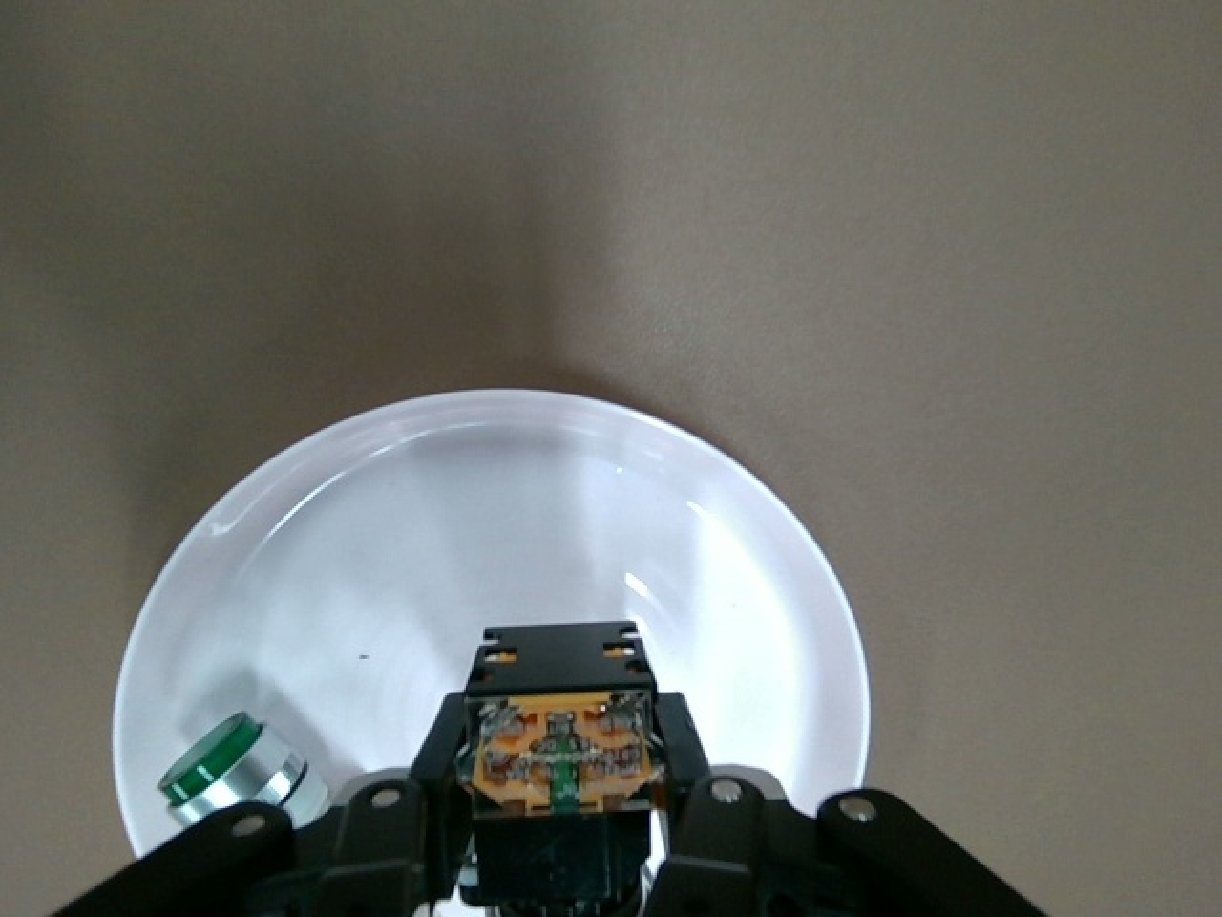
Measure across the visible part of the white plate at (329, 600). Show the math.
Physical size ≈ 16.6 cm
Opposite edges: (133, 634), (840, 588)
Size in pixels = √((840 − 133)² + (634 − 588)²) = 708 px
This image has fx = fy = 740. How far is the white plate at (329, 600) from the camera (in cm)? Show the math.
Depth = focal length × physical size / size in pixels = 740 × 16.6 / 708 = 17.4 cm
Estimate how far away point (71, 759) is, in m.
0.189
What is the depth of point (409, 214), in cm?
17.0
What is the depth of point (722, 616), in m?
0.193
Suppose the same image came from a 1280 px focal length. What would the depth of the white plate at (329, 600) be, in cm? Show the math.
Depth = focal length × physical size / size in pixels = 1280 × 16.6 / 708 = 30.0 cm
